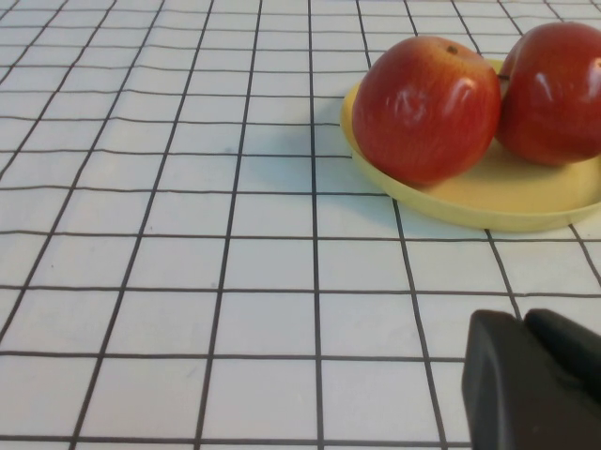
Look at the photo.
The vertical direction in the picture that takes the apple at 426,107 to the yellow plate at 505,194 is down.
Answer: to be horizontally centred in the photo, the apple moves left.
